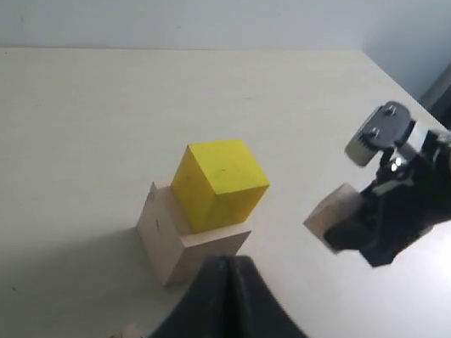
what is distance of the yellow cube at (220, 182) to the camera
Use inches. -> It's about 13.8 inches away.
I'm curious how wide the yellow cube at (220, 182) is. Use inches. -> The yellow cube at (220, 182): about 3.1 inches.
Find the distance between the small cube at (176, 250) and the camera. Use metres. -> It's roughly 0.381 metres from the lens.
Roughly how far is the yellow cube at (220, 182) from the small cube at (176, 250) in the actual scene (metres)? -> roughly 0.080 metres
